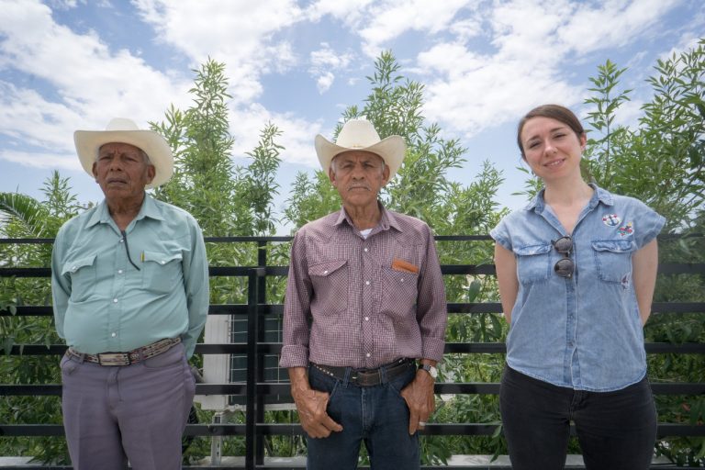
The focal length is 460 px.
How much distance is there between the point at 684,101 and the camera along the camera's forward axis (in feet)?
7.84

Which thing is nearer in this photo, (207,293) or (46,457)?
(207,293)

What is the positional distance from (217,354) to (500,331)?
1626mm

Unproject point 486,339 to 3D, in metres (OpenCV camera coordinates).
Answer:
(0.75, 0.59, 2.58)

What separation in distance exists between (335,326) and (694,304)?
1946 millimetres

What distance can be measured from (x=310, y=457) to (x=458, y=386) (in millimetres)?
1038

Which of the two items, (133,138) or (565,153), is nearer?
(565,153)

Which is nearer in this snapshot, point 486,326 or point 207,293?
point 207,293

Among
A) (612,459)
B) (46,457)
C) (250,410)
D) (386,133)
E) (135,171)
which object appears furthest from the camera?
(386,133)

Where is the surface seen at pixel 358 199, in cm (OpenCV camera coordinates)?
(2, -14, 179)

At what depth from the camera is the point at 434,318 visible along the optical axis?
1843 mm

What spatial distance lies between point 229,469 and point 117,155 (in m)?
1.82

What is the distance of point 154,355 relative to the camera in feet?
5.99

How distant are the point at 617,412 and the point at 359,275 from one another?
956 mm

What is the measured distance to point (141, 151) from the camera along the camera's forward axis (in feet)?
6.77

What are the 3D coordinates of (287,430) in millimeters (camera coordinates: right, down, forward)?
(-355, 1074, 2508)

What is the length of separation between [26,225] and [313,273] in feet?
14.3

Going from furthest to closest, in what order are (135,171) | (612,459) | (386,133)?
(386,133) → (135,171) → (612,459)

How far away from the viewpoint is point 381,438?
1.67 meters

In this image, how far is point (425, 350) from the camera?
1.78 metres

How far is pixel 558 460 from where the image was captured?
5.04 ft

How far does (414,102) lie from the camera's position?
5.36 metres

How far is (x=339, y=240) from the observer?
1814 mm
